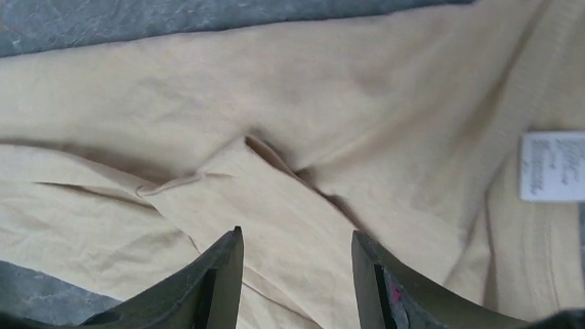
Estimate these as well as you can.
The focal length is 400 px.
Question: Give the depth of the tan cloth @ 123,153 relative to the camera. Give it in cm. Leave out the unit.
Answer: 28.1

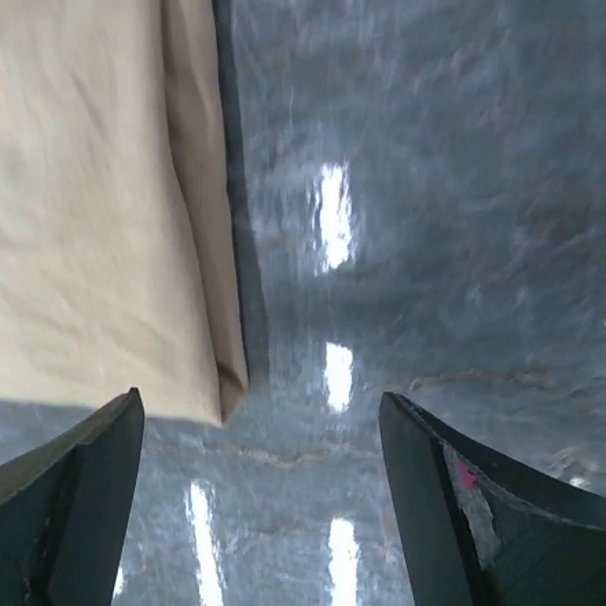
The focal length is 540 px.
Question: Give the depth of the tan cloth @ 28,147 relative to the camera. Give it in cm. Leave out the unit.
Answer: 17.4

